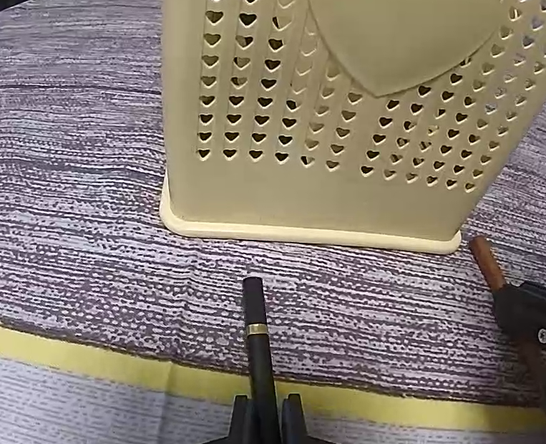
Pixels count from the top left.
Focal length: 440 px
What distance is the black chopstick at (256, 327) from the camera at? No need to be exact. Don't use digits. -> Fourteen centimetres.
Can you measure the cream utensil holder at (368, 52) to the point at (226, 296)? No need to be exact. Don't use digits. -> Nine centimetres.
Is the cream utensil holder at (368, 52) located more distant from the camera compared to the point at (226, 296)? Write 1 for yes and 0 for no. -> 0
